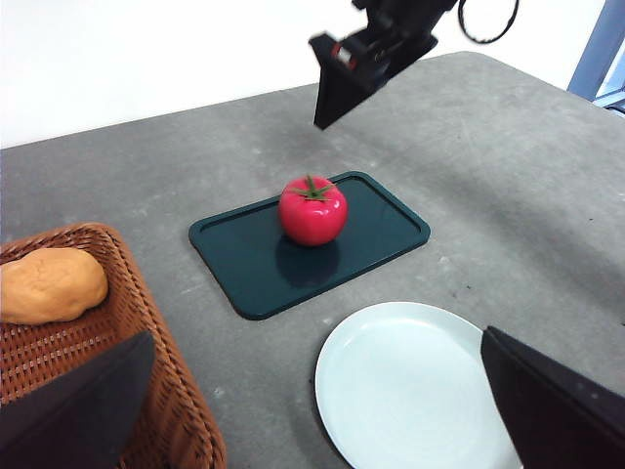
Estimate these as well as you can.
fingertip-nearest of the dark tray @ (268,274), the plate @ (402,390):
plate
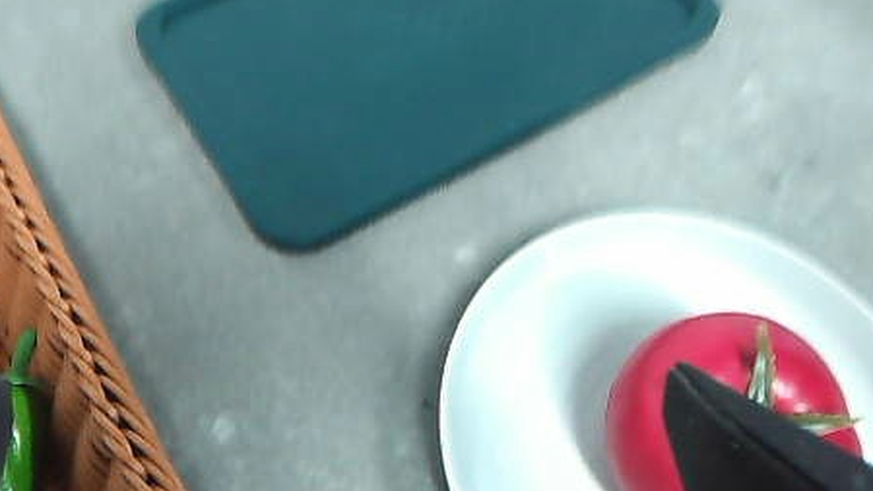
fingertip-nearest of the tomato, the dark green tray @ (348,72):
tomato
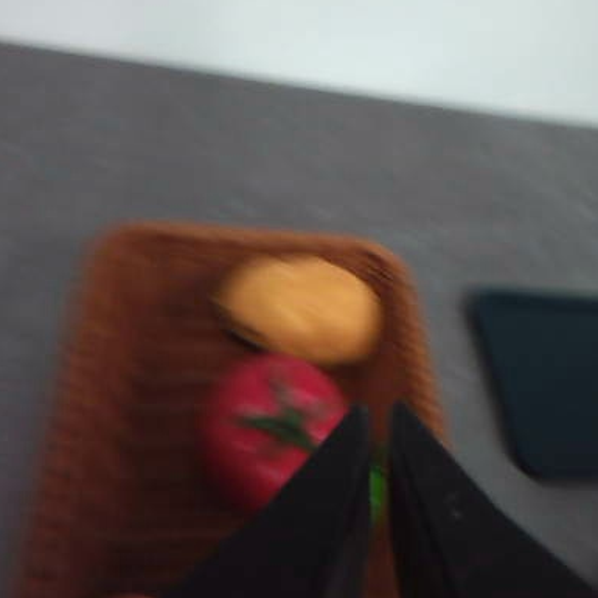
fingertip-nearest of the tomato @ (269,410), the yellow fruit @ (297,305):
tomato
